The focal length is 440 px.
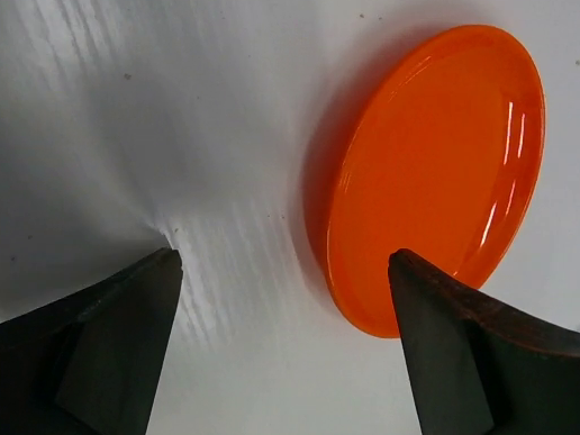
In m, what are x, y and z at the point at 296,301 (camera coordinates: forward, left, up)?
(0.195, -0.003, -0.037)

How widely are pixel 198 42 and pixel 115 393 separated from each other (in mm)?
100

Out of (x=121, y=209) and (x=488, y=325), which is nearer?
(x=488, y=325)

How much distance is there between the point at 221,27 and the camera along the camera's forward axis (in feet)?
0.445

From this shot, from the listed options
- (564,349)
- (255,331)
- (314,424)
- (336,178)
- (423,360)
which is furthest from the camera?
(314,424)

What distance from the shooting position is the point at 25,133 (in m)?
0.117

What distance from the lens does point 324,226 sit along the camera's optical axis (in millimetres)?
173

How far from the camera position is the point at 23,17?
108mm

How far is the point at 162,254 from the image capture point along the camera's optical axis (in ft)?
0.455

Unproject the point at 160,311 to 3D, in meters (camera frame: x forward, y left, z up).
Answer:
(0.132, 0.038, -0.028)

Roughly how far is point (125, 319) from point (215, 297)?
6.4cm

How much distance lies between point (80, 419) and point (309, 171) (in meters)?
0.116

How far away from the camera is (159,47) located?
12.7cm

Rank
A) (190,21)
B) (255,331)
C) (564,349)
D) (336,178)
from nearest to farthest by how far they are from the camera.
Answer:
(564,349), (190,21), (336,178), (255,331)

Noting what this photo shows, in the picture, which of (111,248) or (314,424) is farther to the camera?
(314,424)

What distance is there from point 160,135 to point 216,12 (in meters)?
0.041

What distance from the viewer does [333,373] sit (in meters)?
0.228

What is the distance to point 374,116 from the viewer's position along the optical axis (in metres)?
0.169

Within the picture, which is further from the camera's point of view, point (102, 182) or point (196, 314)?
point (196, 314)

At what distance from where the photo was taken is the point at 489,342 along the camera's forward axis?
2.79 inches

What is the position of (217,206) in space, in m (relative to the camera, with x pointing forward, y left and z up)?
(0.157, 0.026, 0.004)

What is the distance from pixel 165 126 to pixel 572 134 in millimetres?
281
